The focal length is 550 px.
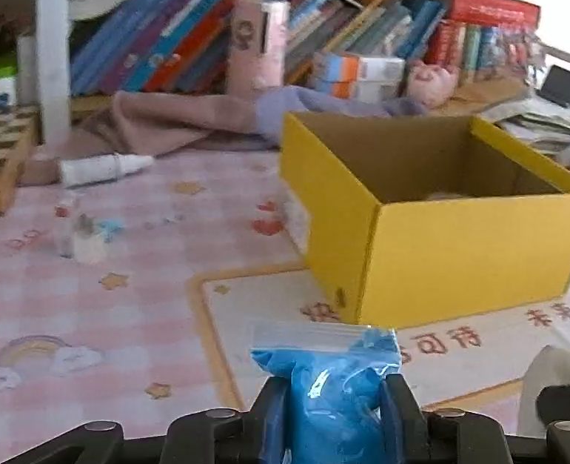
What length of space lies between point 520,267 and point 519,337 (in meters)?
0.064

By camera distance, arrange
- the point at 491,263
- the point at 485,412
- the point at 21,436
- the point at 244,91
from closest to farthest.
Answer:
the point at 21,436
the point at 485,412
the point at 491,263
the point at 244,91

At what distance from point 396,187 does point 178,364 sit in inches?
14.14

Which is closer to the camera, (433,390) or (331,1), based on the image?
(433,390)

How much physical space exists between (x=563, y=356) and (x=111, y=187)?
56.1 centimetres

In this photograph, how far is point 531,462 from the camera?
0.083 meters

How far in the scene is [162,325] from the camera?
44.2 centimetres

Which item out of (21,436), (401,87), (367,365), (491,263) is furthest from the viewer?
(401,87)

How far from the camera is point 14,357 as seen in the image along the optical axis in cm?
39.0

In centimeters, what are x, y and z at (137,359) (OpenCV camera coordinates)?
(-11.4, 9.6, 40.4)

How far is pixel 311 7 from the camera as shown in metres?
0.873

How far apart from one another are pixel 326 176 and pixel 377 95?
497 mm

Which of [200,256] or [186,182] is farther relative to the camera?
[186,182]

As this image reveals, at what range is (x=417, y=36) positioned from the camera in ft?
3.119

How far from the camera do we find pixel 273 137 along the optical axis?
780 millimetres

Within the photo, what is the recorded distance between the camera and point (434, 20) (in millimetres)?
949

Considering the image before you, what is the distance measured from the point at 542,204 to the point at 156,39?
25.50 inches

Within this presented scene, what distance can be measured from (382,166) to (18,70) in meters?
0.592

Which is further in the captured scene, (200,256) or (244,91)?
(244,91)

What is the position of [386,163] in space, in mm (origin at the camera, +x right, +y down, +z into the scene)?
(116, -79, 628)

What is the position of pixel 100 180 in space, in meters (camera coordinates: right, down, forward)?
(-0.229, -0.064, 0.659)

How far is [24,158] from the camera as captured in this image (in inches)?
26.87

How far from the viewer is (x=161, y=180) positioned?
2.240 feet
